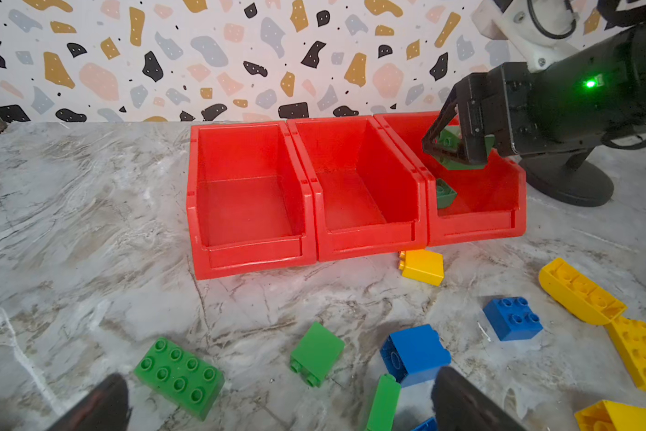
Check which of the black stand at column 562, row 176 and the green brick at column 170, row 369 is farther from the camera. the black stand
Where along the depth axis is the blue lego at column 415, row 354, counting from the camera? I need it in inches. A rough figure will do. 10 in
